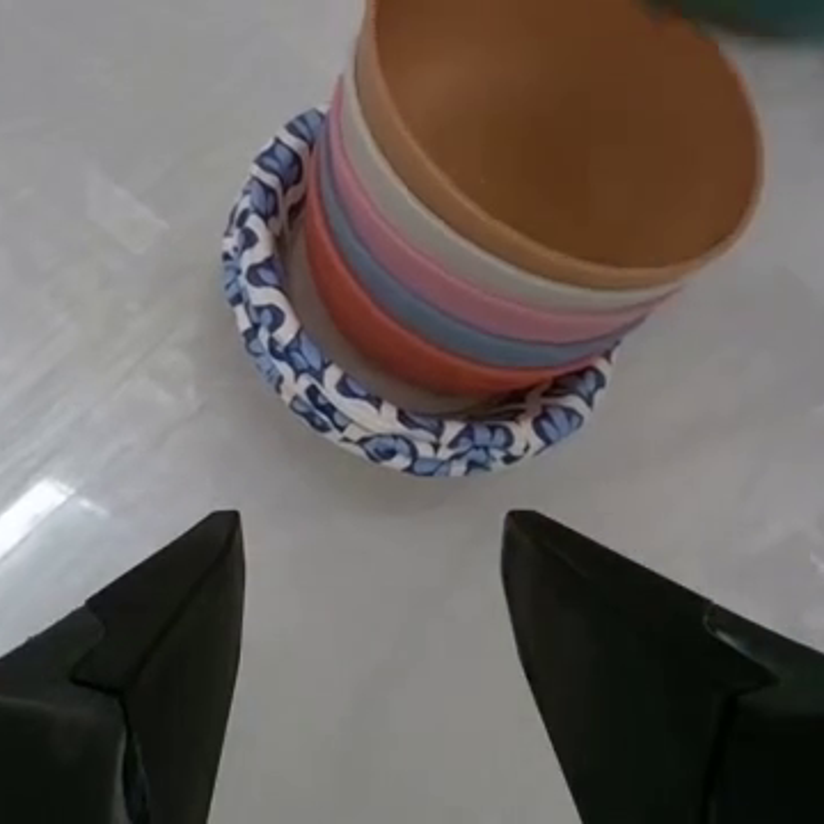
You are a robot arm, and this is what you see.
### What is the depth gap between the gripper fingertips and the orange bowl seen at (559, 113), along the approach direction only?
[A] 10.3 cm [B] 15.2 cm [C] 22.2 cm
C

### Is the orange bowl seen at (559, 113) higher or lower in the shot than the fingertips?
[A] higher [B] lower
A

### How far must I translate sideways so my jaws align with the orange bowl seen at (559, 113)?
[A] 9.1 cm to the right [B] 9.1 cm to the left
A

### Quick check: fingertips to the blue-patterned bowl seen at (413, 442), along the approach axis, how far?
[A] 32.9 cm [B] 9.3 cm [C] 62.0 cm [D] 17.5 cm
D

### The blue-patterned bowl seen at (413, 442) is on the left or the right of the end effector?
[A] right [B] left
A

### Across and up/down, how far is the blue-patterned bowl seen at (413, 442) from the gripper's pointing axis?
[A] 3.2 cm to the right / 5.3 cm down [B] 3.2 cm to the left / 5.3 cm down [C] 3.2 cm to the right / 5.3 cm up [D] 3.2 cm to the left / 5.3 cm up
A

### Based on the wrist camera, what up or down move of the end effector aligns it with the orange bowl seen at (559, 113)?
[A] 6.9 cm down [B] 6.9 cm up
B

